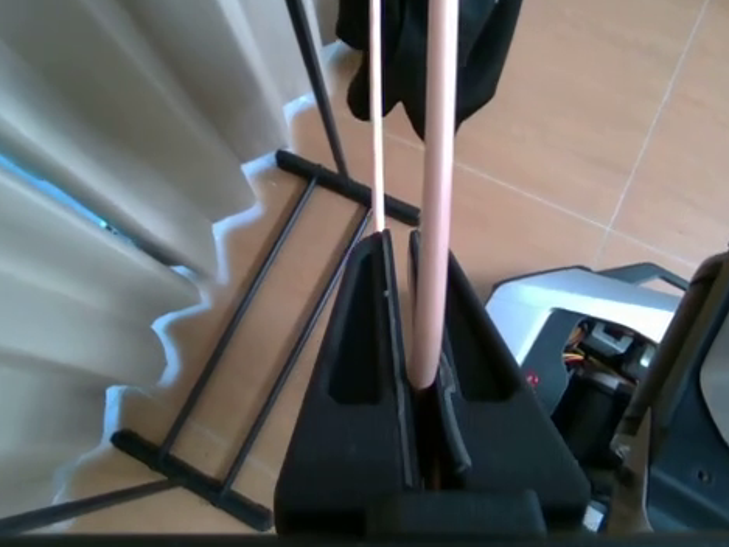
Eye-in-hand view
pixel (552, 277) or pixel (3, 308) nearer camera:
Pixel (3, 308)
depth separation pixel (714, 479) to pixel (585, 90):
101 cm
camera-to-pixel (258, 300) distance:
122 cm
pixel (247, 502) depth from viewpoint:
109 cm
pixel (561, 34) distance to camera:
134 cm
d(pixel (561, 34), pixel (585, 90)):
18 cm
